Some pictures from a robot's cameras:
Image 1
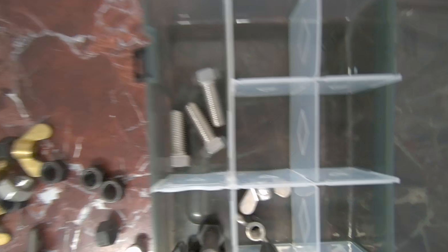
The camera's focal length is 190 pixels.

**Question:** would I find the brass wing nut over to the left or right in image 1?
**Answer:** left

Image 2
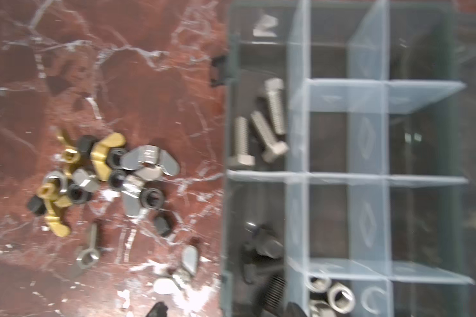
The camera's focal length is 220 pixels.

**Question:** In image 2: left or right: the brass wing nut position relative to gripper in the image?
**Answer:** left

